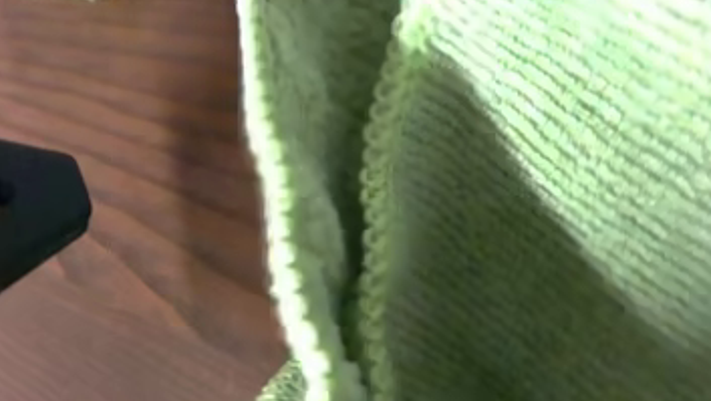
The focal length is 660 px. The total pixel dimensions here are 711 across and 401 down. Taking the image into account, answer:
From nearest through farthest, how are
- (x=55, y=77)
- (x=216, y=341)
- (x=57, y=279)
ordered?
(x=216, y=341)
(x=57, y=279)
(x=55, y=77)

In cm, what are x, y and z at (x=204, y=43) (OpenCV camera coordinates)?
(-4.8, -5.0, 21.2)

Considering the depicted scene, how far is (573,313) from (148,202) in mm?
144

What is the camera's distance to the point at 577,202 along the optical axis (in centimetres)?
12.3

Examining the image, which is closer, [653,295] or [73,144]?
[653,295]

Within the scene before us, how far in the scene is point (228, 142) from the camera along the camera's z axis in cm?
19.8

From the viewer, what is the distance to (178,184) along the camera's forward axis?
20.8 cm

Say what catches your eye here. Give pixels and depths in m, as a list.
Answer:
- black wedge (75, 202): 0.135 m
- cloth (669, 178): 0.114 m

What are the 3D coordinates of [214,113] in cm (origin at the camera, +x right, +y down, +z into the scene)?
(-4.3, -2.7, 20.4)

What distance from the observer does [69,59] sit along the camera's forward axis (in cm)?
25.9

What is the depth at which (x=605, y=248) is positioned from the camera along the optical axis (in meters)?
0.12

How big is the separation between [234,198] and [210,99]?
0.04m

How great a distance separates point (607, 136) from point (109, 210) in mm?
169

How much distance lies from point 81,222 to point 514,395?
95mm

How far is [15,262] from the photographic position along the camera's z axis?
12.4cm

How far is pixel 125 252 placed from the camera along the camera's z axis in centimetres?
21.7

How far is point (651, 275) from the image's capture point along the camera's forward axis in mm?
116

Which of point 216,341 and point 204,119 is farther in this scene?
point 204,119
